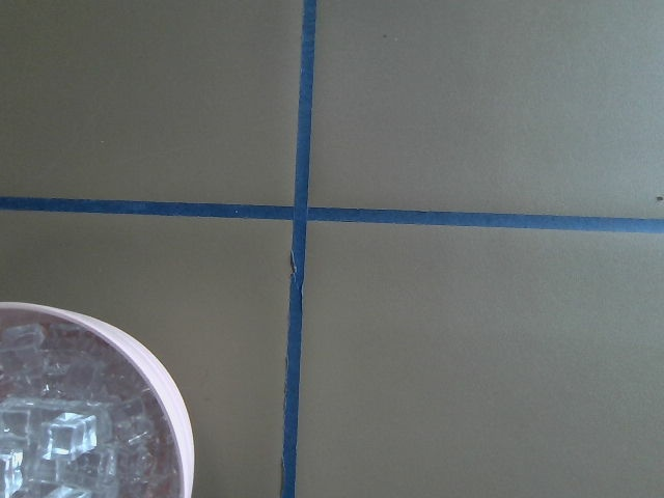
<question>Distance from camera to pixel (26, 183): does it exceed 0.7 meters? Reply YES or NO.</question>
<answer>NO</answer>
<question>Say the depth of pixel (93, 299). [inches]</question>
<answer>That's 14.2 inches.</answer>
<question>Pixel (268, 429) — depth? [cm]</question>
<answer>Somewhere near 35.3 centimeters.</answer>
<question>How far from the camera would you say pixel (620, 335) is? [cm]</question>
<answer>Approximately 34.7 centimeters.</answer>
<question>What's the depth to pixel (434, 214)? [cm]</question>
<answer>Maybe 35.4 centimeters.</answer>
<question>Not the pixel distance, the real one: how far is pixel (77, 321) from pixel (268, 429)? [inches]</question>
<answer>My estimate is 6.3 inches.</answer>
